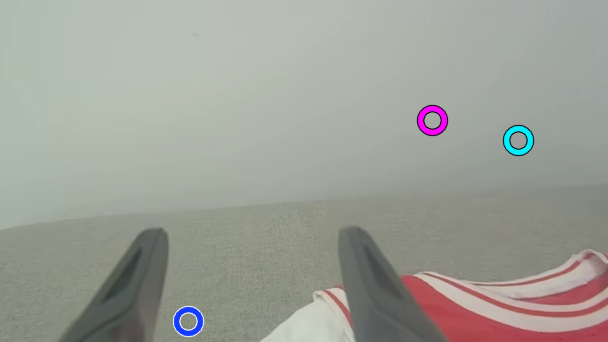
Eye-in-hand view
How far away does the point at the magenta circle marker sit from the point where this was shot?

approx. 65.7 cm

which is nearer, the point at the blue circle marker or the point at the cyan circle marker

the point at the blue circle marker

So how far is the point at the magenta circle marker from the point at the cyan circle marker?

approx. 14.3 cm

